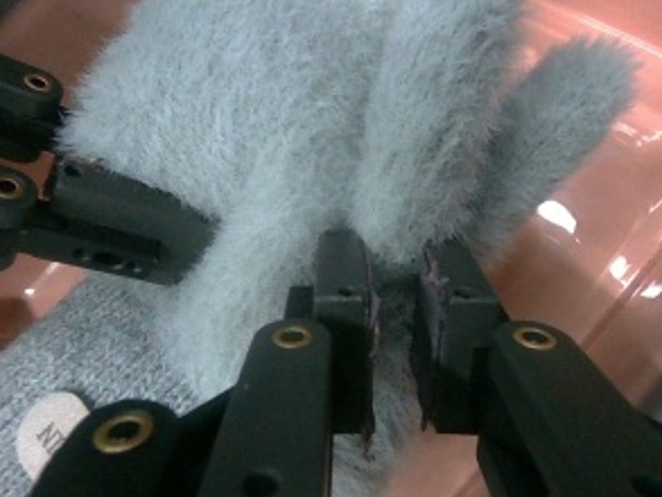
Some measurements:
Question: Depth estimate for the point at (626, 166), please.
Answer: 154 mm

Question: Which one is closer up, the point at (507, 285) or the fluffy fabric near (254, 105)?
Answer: The fluffy fabric near (254, 105)

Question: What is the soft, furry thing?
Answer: A fluffy grey plush item

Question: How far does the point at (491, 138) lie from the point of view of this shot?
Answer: 93 mm

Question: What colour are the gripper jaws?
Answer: The gripper jaws are black.

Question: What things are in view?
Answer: Fluffy grey item, grey knit fabric, round label, black grippers, shiny pinkish-orange surface

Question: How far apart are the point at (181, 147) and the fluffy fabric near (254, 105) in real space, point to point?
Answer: 18 mm

